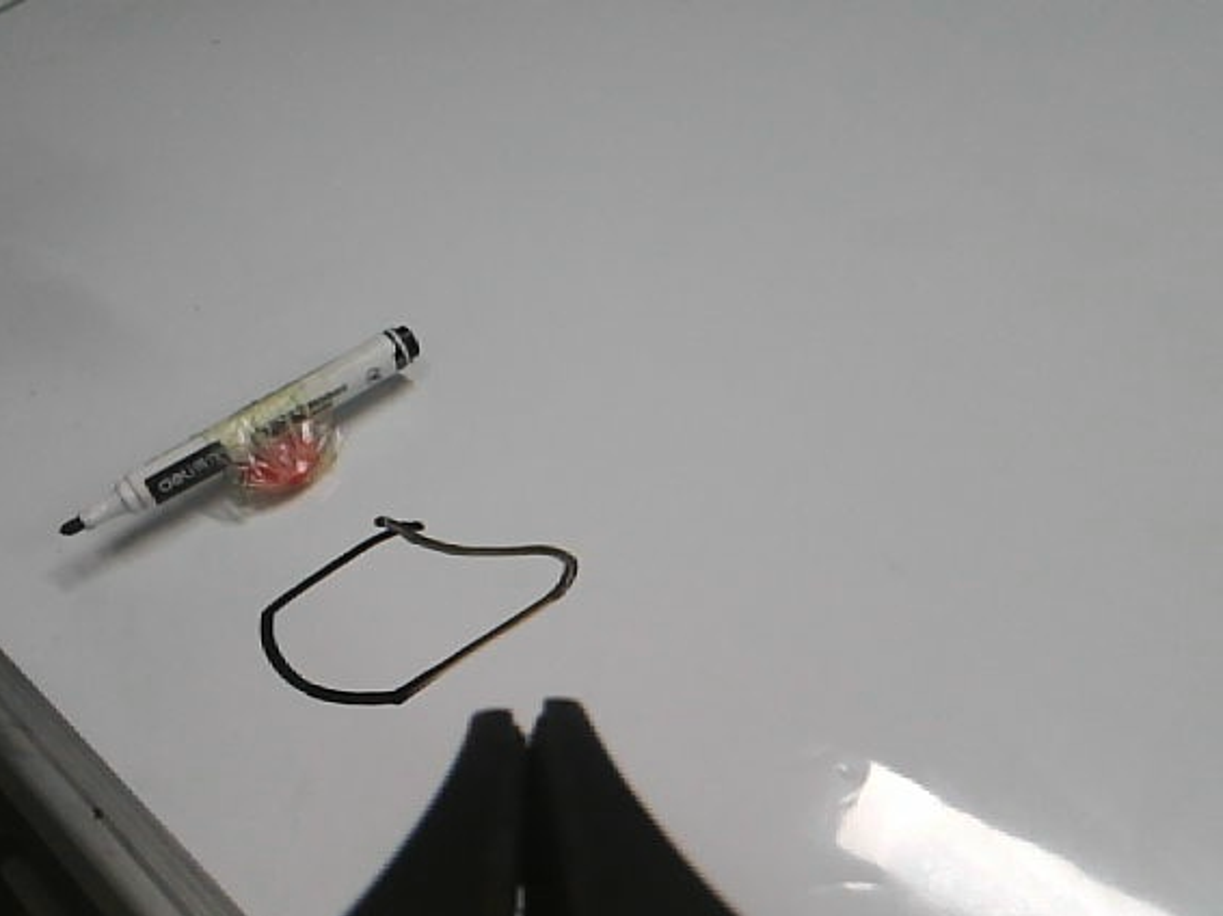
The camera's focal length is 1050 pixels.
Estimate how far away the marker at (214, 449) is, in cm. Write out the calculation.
True span ≈ 13.8 cm
Opposite edges: (65, 534), (413, 338)
Span in pixels = √((413 - 65)² + (534 - 338)²) = 399 px
Distance = focal length · true span / span in pixels = 1050 · 13.8 / 399 = 36.3 cm
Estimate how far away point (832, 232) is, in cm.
43.4
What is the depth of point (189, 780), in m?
0.313
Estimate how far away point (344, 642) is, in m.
0.338
